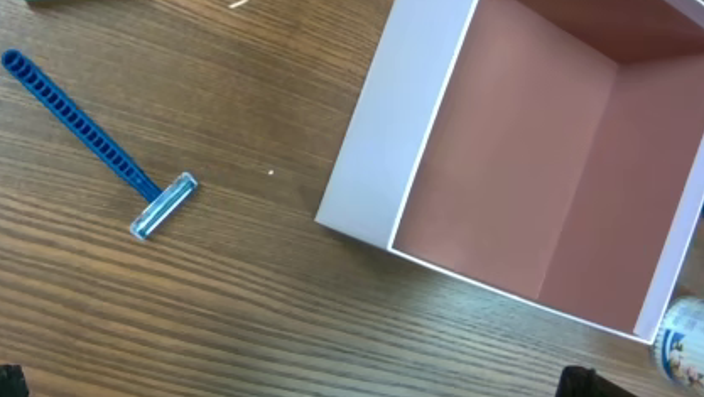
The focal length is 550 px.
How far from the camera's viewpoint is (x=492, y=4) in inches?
14.69

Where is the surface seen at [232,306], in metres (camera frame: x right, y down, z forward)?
(-0.072, 0.064, 0.320)

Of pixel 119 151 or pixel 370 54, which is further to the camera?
pixel 370 54

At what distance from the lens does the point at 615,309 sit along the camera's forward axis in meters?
0.361

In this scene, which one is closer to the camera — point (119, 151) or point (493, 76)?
point (119, 151)

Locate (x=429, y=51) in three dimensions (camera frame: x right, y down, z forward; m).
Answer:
(0.039, -0.074, 0.284)

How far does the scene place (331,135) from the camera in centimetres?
33.7

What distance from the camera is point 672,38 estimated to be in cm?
36.2

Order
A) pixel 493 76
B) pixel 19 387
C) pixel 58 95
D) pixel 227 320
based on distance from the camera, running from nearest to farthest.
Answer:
pixel 19 387
pixel 58 95
pixel 227 320
pixel 493 76

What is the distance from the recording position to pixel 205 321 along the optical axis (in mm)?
314

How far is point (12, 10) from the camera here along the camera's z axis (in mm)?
258

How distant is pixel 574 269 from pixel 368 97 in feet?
0.640

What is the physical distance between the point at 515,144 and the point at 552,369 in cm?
17.4

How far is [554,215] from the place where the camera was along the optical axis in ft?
1.365

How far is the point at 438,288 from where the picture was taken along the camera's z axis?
0.379 meters

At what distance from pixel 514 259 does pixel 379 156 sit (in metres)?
0.163

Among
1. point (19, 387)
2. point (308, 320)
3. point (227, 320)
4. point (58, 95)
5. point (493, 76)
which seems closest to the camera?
point (19, 387)

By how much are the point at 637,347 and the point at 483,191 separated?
0.202 meters

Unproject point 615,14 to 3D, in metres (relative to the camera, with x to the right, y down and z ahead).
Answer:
(0.162, -0.114, 0.358)

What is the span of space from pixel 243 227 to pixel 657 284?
0.810 ft

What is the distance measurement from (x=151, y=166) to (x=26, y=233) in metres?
0.073

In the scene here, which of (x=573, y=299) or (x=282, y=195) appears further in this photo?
(x=573, y=299)

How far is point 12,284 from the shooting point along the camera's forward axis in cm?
26.9
